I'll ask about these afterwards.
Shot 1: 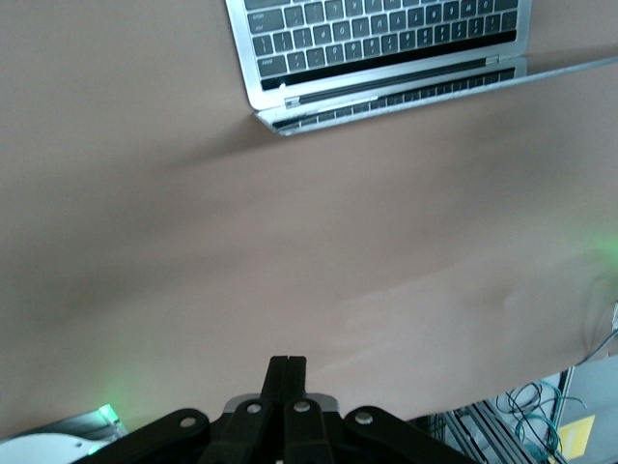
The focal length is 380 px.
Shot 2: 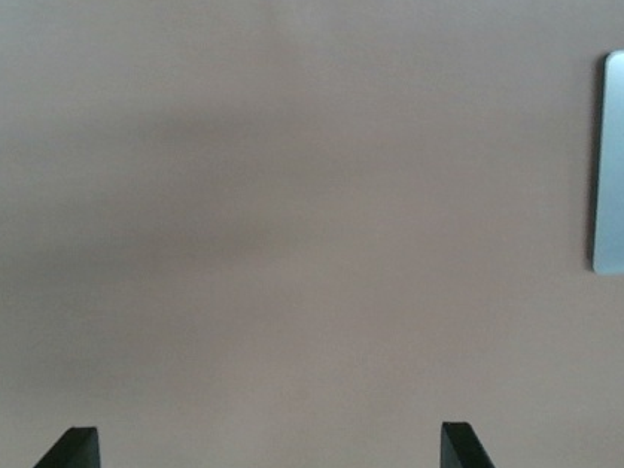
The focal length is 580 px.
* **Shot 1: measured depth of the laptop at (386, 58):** 37.0 cm
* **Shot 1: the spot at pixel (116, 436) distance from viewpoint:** 51.7 cm
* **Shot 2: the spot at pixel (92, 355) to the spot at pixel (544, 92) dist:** 52.3 cm
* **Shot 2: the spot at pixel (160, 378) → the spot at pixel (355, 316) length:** 22.3 cm
